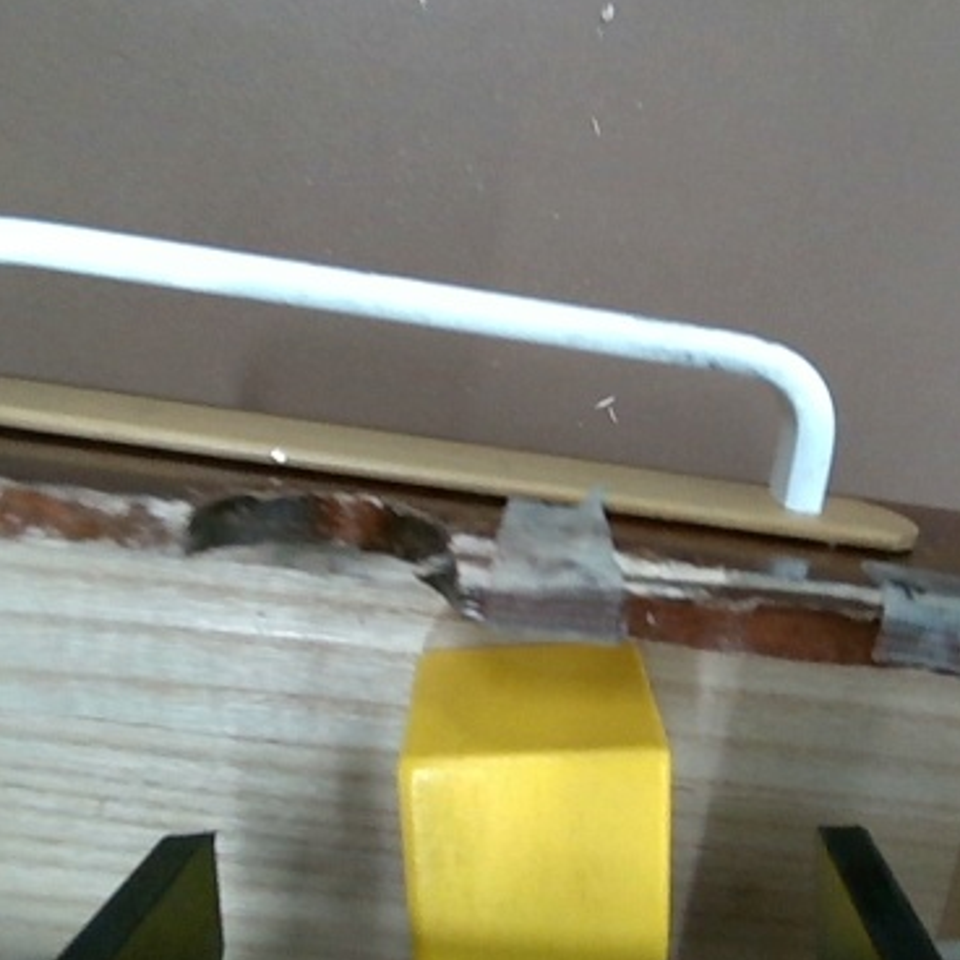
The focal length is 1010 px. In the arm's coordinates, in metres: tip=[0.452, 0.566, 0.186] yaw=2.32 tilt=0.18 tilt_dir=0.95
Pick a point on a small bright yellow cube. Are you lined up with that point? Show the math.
Small bright yellow cube: at (533, 810)
Spot straight below the gripper: (520, 792)
Offset right in the image ~ 0.002 m
Offset up in the image ~ -0.003 m
Image right, in the arm's axes = (cos(yaw), sin(yaw)) = (cos(2.32), sin(2.32)) = (-0.681, 0.732)
Image up, in the arm's axes = (-sin(yaw), cos(yaw)) = (-0.732, -0.681)
Move = offset right * image right + offset up * image up = 0.002 * (-0.681, 0.732) + (-0.003) * (-0.732, -0.681) = (0.001, 0.004) m
Goal = tip + move = (0.452, 0.566) + (0.001, 0.004) = (0.453, 0.570) m
Length of the move = sqrt(0.001**2 + 0.004**2) = 0.004 m
Lined up (within 0.02 m)? 0.004 < 0.02, so yes
